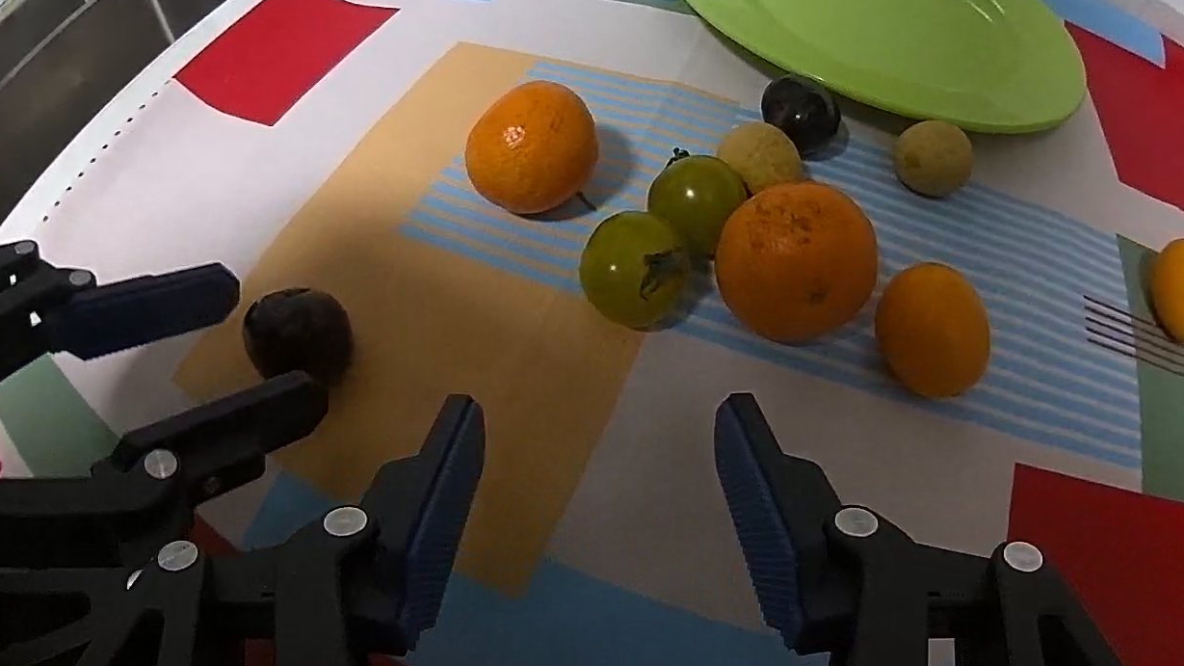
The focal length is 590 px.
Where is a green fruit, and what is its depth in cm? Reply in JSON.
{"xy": [636, 266], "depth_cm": 14.4}
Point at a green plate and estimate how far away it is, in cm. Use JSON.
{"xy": [860, 1], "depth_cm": 25.9}
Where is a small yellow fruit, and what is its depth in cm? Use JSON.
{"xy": [753, 148], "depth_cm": 16.8}
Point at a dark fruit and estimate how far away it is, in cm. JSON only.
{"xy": [299, 327], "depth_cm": 13.6}
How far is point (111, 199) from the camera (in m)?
0.20
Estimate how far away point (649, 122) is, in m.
0.21
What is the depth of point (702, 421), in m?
0.14
